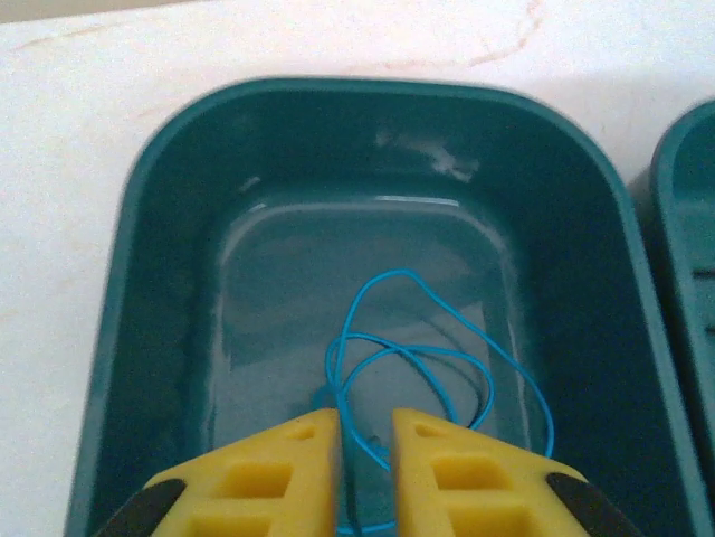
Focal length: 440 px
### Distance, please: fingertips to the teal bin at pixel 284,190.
The gap is 126 mm.

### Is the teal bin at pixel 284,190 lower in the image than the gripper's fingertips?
No.

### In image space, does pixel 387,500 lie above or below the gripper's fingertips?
Pixel 387,500 appears below the gripper's fingertips in the image.

